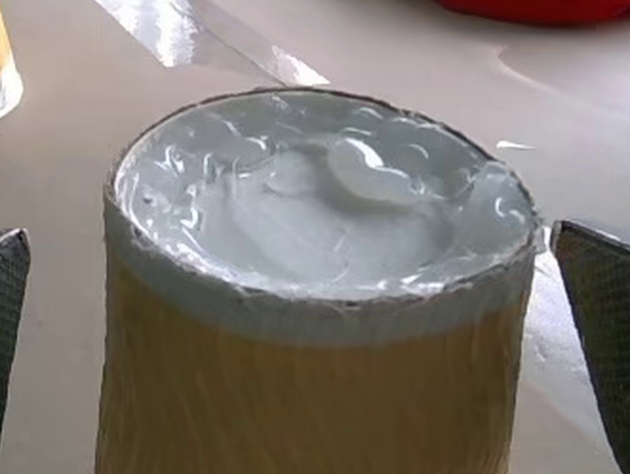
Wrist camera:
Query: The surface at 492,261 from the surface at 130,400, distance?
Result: 49 millimetres.
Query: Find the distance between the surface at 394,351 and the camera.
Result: 87 millimetres.
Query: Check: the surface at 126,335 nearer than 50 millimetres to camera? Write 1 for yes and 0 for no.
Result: 0
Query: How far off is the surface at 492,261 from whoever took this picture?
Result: 84 millimetres.
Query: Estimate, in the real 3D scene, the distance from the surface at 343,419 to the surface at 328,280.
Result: 17 millimetres.
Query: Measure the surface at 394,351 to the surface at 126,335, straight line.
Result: 33 millimetres.
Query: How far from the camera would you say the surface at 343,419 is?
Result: 89 millimetres.
